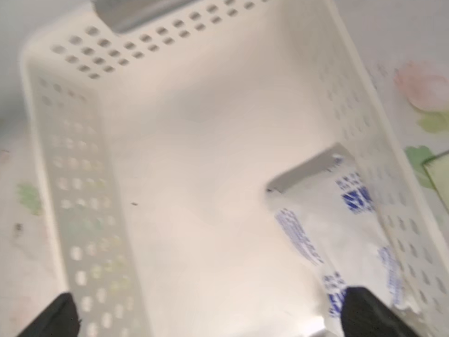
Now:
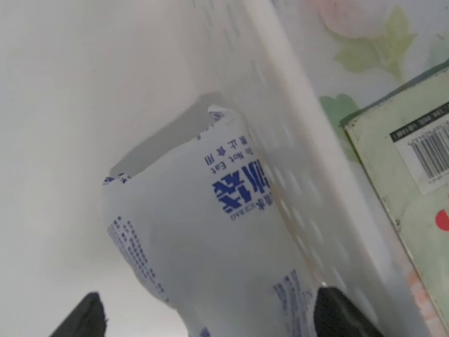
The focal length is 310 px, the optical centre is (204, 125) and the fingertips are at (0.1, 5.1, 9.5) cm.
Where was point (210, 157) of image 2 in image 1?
[340, 178]
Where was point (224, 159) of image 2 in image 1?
[347, 183]
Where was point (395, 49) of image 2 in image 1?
out of view
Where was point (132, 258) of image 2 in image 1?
[293, 232]
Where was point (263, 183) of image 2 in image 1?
[369, 198]
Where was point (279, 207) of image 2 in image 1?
[378, 213]
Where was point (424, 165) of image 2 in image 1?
out of view
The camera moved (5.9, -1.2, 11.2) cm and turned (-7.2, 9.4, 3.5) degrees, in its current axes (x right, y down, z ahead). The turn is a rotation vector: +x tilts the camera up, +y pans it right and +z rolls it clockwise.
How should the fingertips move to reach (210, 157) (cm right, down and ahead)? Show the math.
In image 1: (340, 178)
Lens distortion: small
With the camera's turn undone = (340, 178) rotated by (7.2, -9.4, -3.5) degrees = (283, 130)
Disparity in x = 283 − 210 = 73 px
Pixels from centre = 283 − 204 = 79 px
Depth = (focal length × move right − pixels from centre × move ahead) ÷ disparity = (310 × 5.9 − 79 × 11.2) ÷ 73 = (1829 − 884.8) ÷ 73 = 944.2 ÷ 73 = 12.9 cm
Right of the camera = (x − centre x) × depth ÷ focal length = (210 − 204) × 12.9 ÷ 310 = 0.2 cm
Down from the camera = (y − centre y) × depth ÷ focal length = (157 − 125) × 12.9 ÷ 310 = 1.3 cm
From the fingertips = (right, down, depth) − fingertips = (0.2, 1.3, 12.9) − (0.1, 5.1, 9.5) = (0.1, -3.8, 3.4) cm
Between the fingers? no
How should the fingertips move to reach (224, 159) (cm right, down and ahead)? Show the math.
In image 1: (347, 183)
Lens distortion: small
With the camera's turn undone = (347, 183) rotated by (7.2, -9.4, -3.5) degrees = (290, 134)
Disparity in x = 290 − 224 = 66 px
Pixels from centre = 290 − 204 = 86 px
Depth = (focal length × move right − pixels from centre × move ahead) ÷ disparity = (310 × 5.9 − 86 × 11.2) ÷ 66 = (1829 − 963.2) ÷ 66 = 865.8 ÷ 66 = 13.1 cm
Right of the camera = (x − centre x) × depth ÷ focal length = (224 − 204) × 13.1 ÷ 310 = 0.8 cm
Down from the camera = (y − centre y) × depth ÷ focal length = (159 − 125) × 13.1 ÷ 310 = 1.4 cm
From the fingertips = (right, down, depth) − fingertips = (0.8, 1.4, 13.1) − (0.1, 5.1, 9.5) = (0.7, -3.7, 3.6) cm
Between the fingers? no
